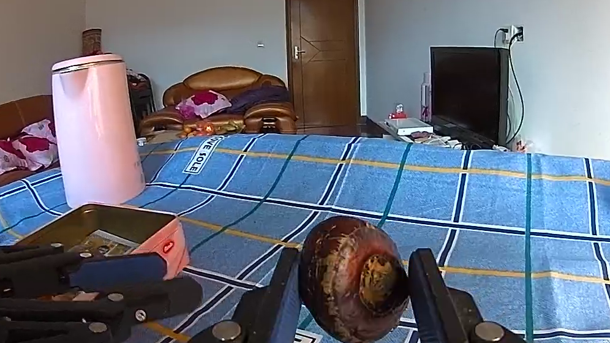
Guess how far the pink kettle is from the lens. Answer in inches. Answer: ~16.6 in
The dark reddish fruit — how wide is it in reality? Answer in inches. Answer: ~1.3 in
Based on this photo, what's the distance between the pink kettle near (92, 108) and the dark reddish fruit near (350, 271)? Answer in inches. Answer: ~19.2 in
